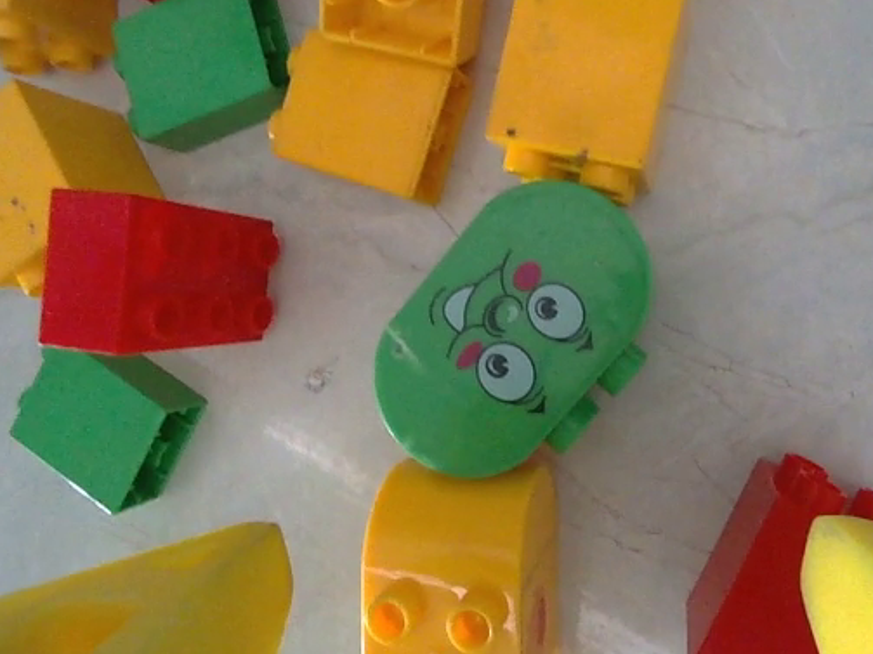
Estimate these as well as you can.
Q1. Which way should I jog the tool to line it up with the orange brick @ (459, 590), left or right?
A1. Hmm, left.

Q2. How much does the wrist need to advance for the fingertips to be even with the orange brick @ (459, 590)? Use millimetres.
A2. Roughly 20 millimeters ahead of the tips.

Q3. Looking through the wrist camera, do I go up or down to face the orange brick @ (459, 590) head-on?
A3. Should be down.

